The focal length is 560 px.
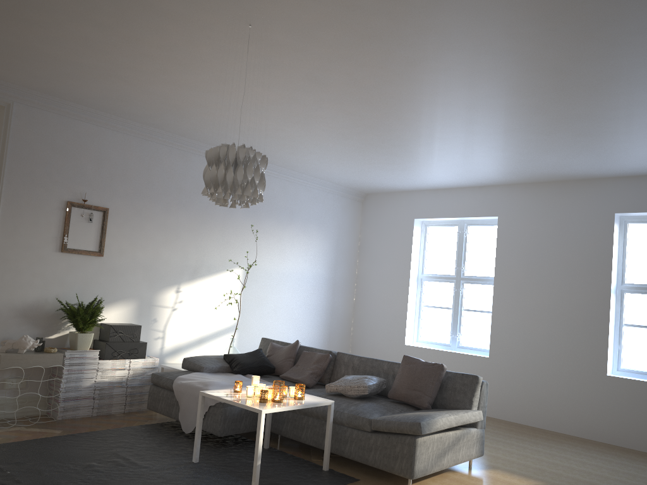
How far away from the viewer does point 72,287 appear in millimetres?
5139

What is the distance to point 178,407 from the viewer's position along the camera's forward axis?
4780mm

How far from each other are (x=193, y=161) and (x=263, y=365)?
2.35 meters

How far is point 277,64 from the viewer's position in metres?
3.76

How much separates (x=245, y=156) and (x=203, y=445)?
2.50 m

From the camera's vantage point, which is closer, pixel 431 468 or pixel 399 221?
pixel 431 468

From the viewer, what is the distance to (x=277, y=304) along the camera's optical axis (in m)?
7.06

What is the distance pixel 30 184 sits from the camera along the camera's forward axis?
486cm

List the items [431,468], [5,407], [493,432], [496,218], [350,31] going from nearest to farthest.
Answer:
[350,31]
[431,468]
[5,407]
[493,432]
[496,218]

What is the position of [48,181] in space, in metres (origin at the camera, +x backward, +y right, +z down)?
(-4.97, -2.44, -0.62)

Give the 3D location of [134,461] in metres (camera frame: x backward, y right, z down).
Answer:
(-3.89, -1.31, 1.46)

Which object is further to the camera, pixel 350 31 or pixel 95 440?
pixel 95 440

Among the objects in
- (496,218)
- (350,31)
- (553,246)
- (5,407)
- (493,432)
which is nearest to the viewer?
(350,31)

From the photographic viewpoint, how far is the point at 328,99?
436 cm

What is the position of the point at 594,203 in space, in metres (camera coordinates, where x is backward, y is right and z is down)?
(-6.12, 2.96, -0.52)

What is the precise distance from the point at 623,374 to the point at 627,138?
2.65m

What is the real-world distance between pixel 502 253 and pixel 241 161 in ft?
15.0

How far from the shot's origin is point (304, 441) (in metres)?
4.40

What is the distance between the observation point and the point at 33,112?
487cm

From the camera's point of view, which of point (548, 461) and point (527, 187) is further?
point (527, 187)

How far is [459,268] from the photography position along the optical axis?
7.35m

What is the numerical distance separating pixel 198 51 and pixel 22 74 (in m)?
1.71

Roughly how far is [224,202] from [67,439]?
2.44m
